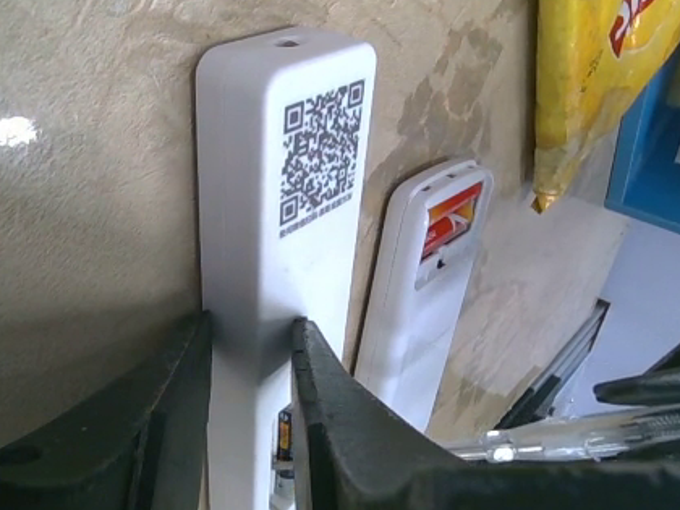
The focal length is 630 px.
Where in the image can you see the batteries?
(452, 222)

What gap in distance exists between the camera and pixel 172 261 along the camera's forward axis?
0.441 feet

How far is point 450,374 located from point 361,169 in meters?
0.24

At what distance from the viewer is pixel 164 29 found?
0.11 meters

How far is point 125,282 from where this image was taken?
125mm

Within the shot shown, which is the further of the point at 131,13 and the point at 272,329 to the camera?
the point at 272,329

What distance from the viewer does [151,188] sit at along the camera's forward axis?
12.1cm

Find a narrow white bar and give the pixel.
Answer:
(277, 222)

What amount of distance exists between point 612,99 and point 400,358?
178 mm

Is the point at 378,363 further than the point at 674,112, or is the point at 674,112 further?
the point at 674,112

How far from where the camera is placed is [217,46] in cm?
11.7

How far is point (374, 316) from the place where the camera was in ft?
0.73

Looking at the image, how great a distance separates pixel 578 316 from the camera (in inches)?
28.04

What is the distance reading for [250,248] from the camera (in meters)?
0.12

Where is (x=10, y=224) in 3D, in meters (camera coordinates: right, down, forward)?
(-0.054, -0.005, 0.098)

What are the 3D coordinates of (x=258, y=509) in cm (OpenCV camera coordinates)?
(-2.2, 6.8, 17.1)

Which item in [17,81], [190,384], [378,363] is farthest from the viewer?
[378,363]

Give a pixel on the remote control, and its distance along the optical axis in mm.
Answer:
(412, 327), 225 mm

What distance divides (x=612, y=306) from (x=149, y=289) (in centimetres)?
79.9

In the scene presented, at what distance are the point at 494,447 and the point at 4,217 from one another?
0.16 metres
